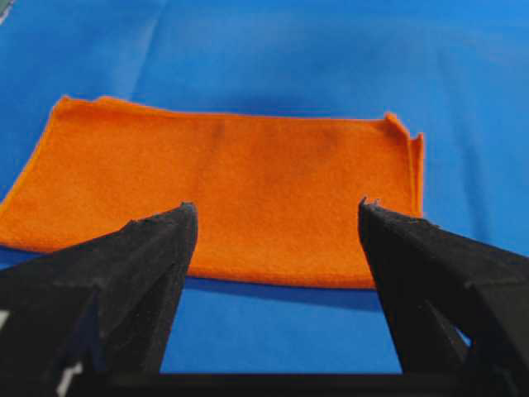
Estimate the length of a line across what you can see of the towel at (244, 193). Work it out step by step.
True span ≈ 30.9 cm
Edges: (16, 181), (421, 204)
Span in pixels = √((421 - 16)² + (204 - 181)²) = 406 px
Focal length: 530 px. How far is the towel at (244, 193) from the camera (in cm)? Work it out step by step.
Distance from the camera = focal length × true span / span in pixels = 530 × 30.9 / 406 = 40.3 cm
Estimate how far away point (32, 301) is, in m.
0.09
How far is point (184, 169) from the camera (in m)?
0.41
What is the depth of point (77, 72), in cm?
49.9
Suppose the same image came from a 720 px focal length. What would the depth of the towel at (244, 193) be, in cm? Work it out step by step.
Distance from the camera = focal length × true span / span in pixels = 720 × 30.9 / 406 = 54.8 cm
